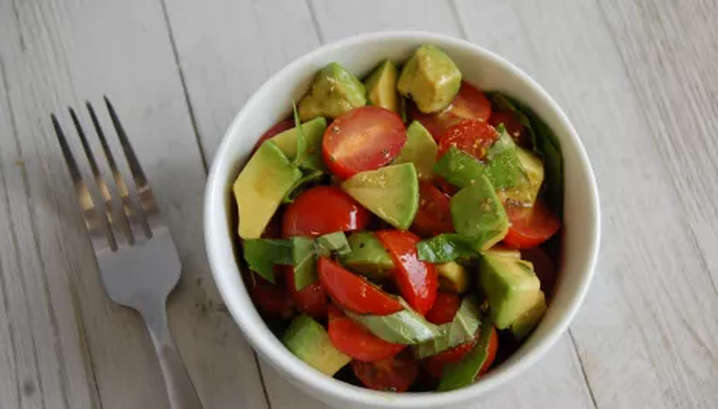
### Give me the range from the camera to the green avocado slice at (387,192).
The green avocado slice at (387,192) sits about 365 millimetres away.

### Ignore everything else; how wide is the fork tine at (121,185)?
I'd say 4 millimetres.

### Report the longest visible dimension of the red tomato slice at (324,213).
About 25 millimetres.

